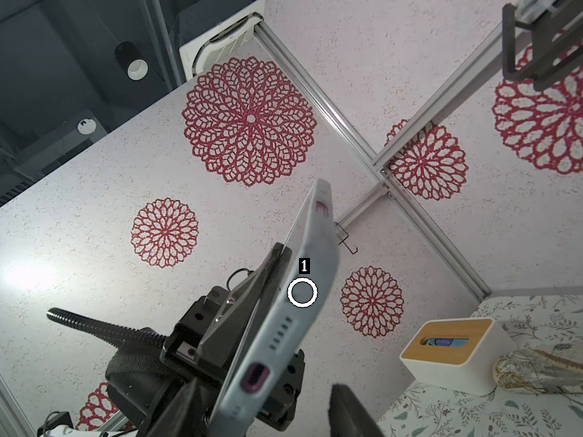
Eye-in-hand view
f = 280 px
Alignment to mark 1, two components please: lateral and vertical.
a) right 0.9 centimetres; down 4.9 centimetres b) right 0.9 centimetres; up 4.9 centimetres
b
